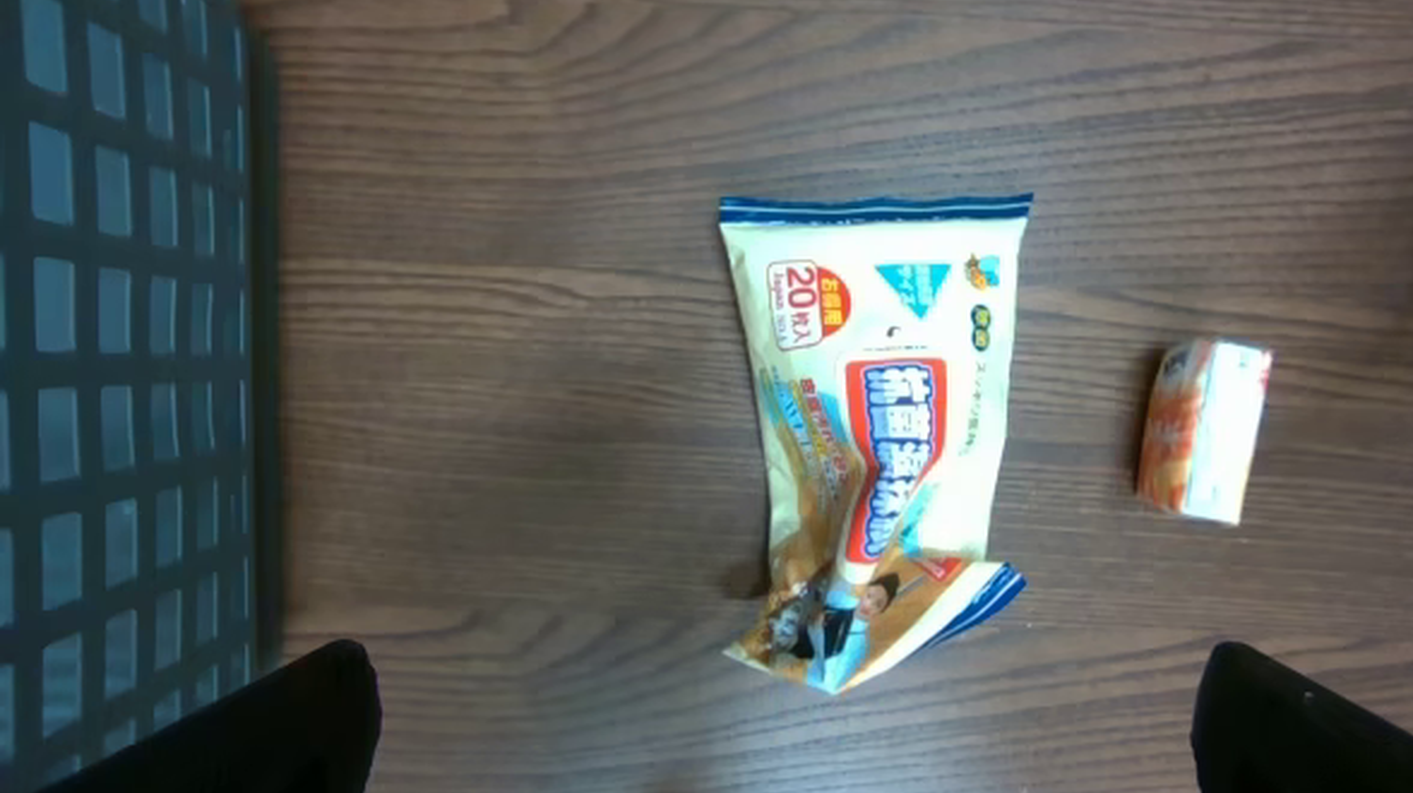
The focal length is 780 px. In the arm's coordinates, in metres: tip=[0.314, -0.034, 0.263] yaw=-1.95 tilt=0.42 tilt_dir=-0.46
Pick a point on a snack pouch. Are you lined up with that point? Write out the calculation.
Snack pouch: pixel (873, 277)
Going straight down, the gripper lands at: (747, 461)
Gap right in the image ≈ 0.050 m
Gap up in the image ≈ 0.081 m
Image right, in the arm's axes = (cos(yaw), sin(yaw)) = (cos(-1.95), sin(-1.95)) = (-0.370, -0.929)
Image up, in the arm's axes = (-sin(yaw), cos(yaw)) = (0.929, -0.370)
Move = gap right × image right + gap up × image up = 0.050 × (-0.370, -0.929) + 0.081 × (0.929, -0.370) = (0.057, -0.076) m
New position = tip + move = (0.314, -0.034) + (0.057, -0.076) = (0.371, -0.110) m
Distance to move = √(0.057² + (-0.076)²) = 0.095 m
Lined up (within 0.02 m)? 0.095 ≥ 0.02, so no
